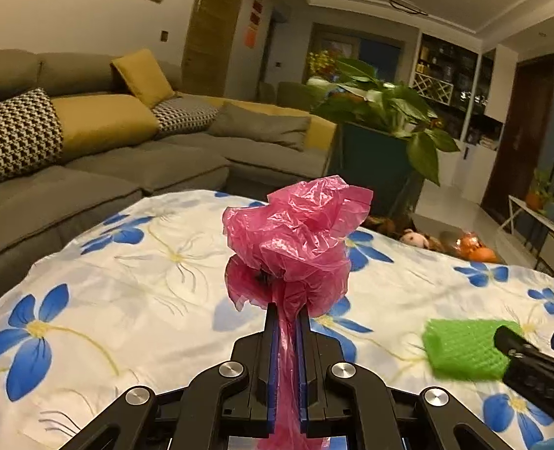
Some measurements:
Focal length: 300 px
Is the gap between the camera and the crumpled pink plastic bag at <297, 239> smaller than 5 cm? (Y/N)
N.
Is the gap between the camera and the spot at pixel <383, 209> smaller than 100 cm? (Y/N)
Y.
Is the gap between the camera and the green sleeve at <462, 348> smaller than 41 cm? (Y/N)
Y.
Is the gap between the camera and the flowered tablecloth at <92, 299> smaller than 30 cm? (Y/N)
Y.
Is the gap between the camera and the grey sofa at <68, 160> smaller than 67 cm? (Y/N)
N.
